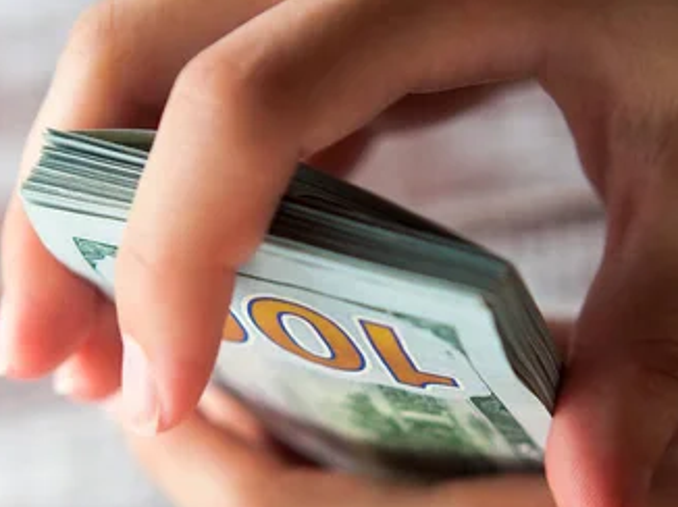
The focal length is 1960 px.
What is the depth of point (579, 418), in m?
0.23
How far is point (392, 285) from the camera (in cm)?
20.2
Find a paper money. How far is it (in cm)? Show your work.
Position in the image: (340, 318)
Edges: (36, 169), (548, 422)
Size in pixels = sqrt((548 - 36)^2 + (422 - 169)^2) = 571 px
Physical size ≈ 6.4 cm
Distance = focal length * physical size / size in pixels = 1960 * 6.4 / 571 = 22.0 cm
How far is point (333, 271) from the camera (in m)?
0.20
